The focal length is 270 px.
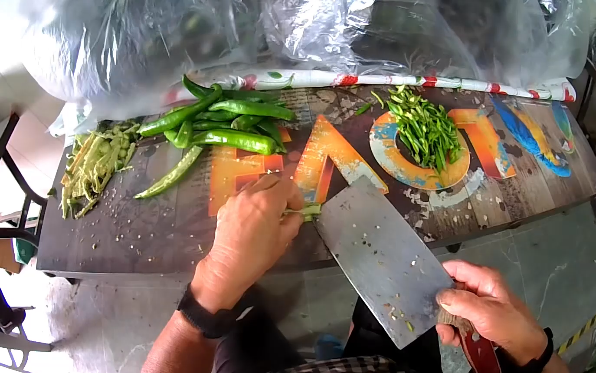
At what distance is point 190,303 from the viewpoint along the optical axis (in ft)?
0.669

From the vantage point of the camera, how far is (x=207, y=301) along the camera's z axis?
0.206 m

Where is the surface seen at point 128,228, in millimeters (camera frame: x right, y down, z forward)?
(-238, 56, 315)

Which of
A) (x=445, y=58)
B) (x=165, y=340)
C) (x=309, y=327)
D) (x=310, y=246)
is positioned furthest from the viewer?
(x=309, y=327)

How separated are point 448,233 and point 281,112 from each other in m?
0.264

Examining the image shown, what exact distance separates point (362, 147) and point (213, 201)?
0.206 meters

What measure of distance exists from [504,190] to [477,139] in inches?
3.62

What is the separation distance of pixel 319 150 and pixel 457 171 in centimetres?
19.5

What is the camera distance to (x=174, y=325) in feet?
0.668

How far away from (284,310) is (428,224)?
79.1 centimetres

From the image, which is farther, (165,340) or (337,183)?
(337,183)

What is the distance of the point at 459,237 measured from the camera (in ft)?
0.920

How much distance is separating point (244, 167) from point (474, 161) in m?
0.326

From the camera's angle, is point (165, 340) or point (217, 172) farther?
point (217, 172)

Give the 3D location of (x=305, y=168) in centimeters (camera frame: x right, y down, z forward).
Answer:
(0.9, -2.3, 33.6)

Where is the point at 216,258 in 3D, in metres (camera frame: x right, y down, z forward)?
(-0.072, 0.063, 0.222)

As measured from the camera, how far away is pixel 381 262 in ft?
0.840

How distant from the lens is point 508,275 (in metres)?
0.895

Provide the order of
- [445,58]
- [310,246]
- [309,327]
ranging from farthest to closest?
1. [309,327]
2. [445,58]
3. [310,246]

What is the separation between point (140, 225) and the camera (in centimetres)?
31.6

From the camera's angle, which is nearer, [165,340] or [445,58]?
[165,340]

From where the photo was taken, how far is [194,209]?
12.54 inches

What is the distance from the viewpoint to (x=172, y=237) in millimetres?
305
